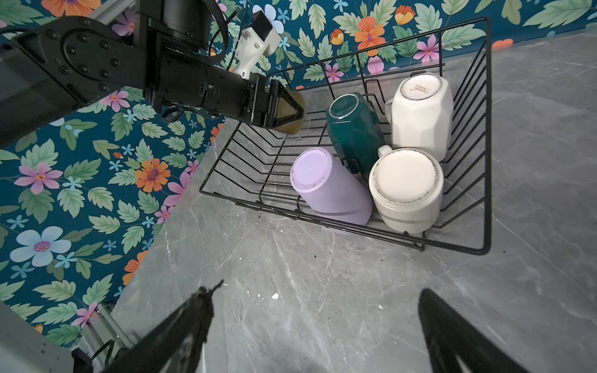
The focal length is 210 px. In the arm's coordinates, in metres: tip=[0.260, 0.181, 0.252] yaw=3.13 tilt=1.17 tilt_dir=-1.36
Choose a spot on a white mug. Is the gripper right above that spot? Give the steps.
White mug: pixel (407, 174)
Going straight down, the gripper lands at: (398, 331)
Error right in the picture ≈ 0.062 m
Error up in the picture ≈ 0.138 m
Picture right, in the arm's axes = (cos(yaw), sin(yaw)) = (cos(3.13), sin(3.13)) = (-1.000, 0.012)
Picture up, in the arm's axes = (-sin(yaw), cos(yaw)) = (-0.012, -1.000)
Move = error right × picture right + error up × picture up = 0.062 × (-1.000, 0.012) + 0.138 × (-0.012, -1.000) = (-0.064, -0.137) m
Goal = tip + move = (0.260, 0.181) + (-0.064, -0.137) = (0.196, 0.044) m
Distance to move = √((-0.064)² + (-0.137)²) = 0.151 m
Lined up (within 0.02 m)? 0.151 ≥ 0.02, so no
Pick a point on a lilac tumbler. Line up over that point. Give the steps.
Lilac tumbler: pixel (322, 180)
Going straight down, the gripper lands at: (398, 331)
Error right in the picture ≈ -0.026 m
Error up in the picture ≈ 0.128 m
Picture right, in the arm's axes = (cos(yaw), sin(yaw)) = (cos(3.13), sin(3.13)) = (-1.000, 0.012)
Picture up, in the arm's axes = (-sin(yaw), cos(yaw)) = (-0.012, -1.000)
Move = error right × picture right + error up × picture up = -0.026 × (-1.000, 0.012) + 0.128 × (-0.012, -1.000) = (0.024, -0.128) m
Goal = tip + move = (0.260, 0.181) + (0.024, -0.128) = (0.284, 0.053) m
Distance to move = √(0.024² + (-0.128)²) = 0.130 m
Already lined up (within 0.02 m)? 0.130 ≥ 0.02, so no
